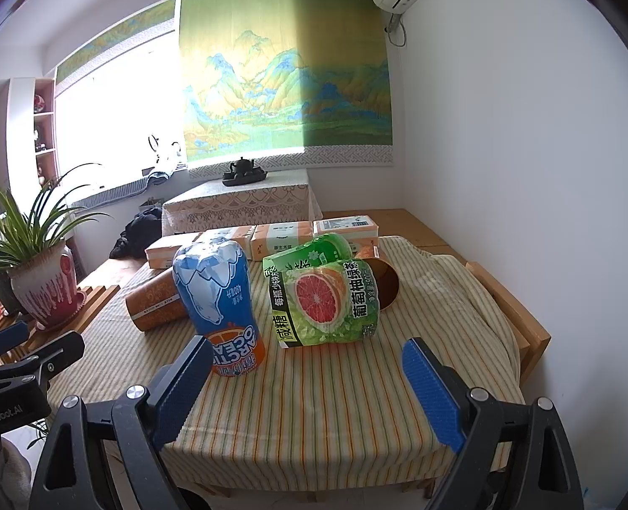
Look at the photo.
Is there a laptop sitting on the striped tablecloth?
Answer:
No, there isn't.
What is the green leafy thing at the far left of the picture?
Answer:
Plant
Range to the orange cup located at (x=154, y=304)?
Answer:
27.3 centimeters
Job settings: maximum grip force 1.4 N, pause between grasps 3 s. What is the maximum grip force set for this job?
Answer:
The maximum grip force is set to 1.4 N.
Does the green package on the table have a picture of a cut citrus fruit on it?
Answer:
Yes, it does.
